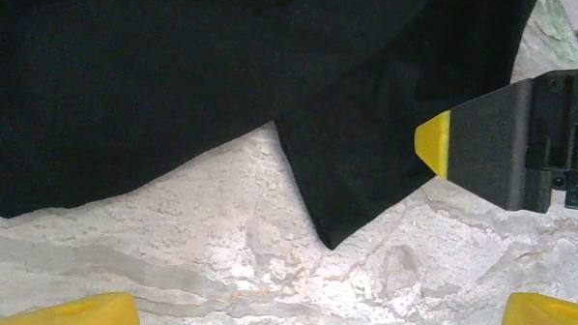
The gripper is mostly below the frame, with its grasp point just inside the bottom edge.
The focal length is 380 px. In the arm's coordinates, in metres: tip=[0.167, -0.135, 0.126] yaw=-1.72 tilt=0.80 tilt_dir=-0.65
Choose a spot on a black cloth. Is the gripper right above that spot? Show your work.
Black cloth: at (149, 50)
Going straight down, the gripper lands at: (217, 286)
Offset right in the image ≈ -0.046 m
Offset up in the image ≈ 0.109 m
Image right, in the arm's axes = (cos(yaw), sin(yaw)) = (cos(-1.72), sin(-1.72)) = (-0.149, -0.989)
Image up, in the arm's axes = (-sin(yaw), cos(yaw)) = (0.989, -0.149)
Move = offset right * image right + offset up * image up = -0.046 * (-0.149, -0.989) + 0.109 * (0.989, -0.149) = (0.115, 0.029) m
Target = tip + move = (0.167, -0.135) + (0.115, 0.029) = (0.282, -0.106) m
Distance to move = sqrt(0.115^2 + 0.029^2) = 0.119 m
Lined up (within 0.02 m)? 0.119 >= 0.02, so no
